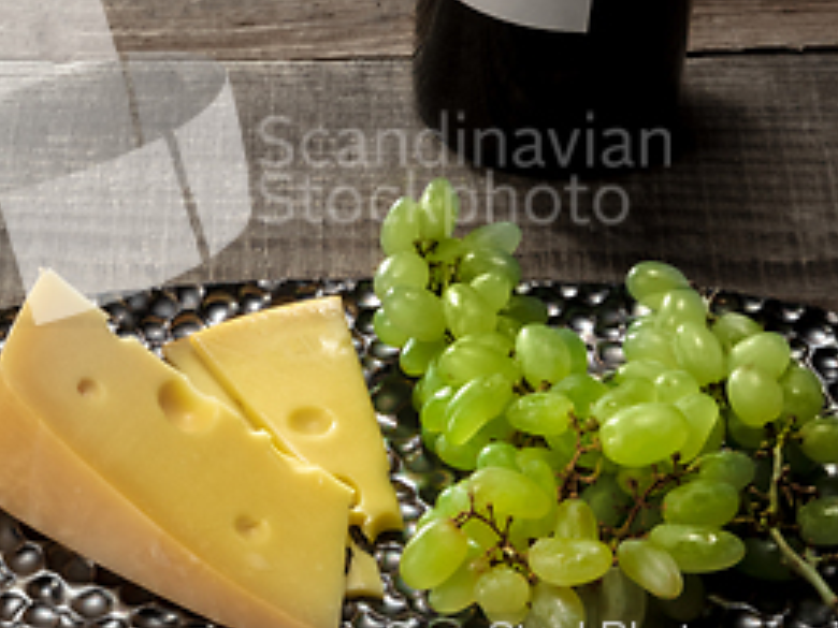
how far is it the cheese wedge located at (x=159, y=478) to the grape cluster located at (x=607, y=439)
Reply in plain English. I get 11.2 cm.
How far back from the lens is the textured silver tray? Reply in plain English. Depth: 67.7 cm.
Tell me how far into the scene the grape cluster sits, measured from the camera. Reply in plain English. That's 67.8 cm.
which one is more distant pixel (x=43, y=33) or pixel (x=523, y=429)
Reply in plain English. Pixel (x=43, y=33), by depth.
